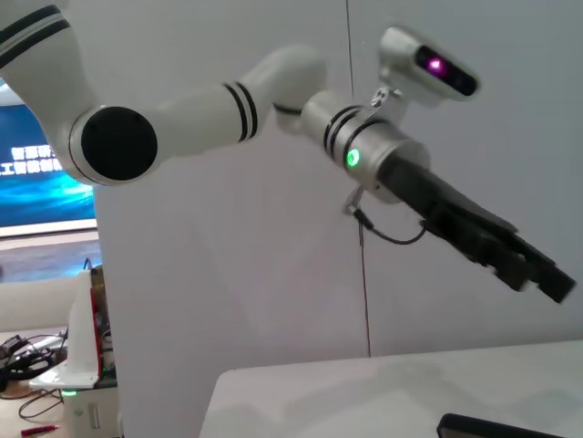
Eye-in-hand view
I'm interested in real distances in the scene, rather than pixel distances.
Say how far the point at [59, 345] is from the point at [178, 328].
about 211.6 centimeters
Estimate how far from the lens the point at [272, 283] is.
about 82.4 centimeters
How far is the point at [15, 222] from me, looking through this camera?
about 479.4 centimeters
For the log: distance between the point at [15, 222] and the point at [408, 312]?
about 473.7 centimeters
When you look at this photo, can you tell me which of the two, the point at [59, 345] or the point at [507, 22], is positioned farther away from the camera that took it?
the point at [59, 345]
The point at [405, 411] is it farther from camera than the point at [178, 328]? True or false?
false
How far is the point at [408, 312] from me, looking through this camera?
about 83.0 centimeters
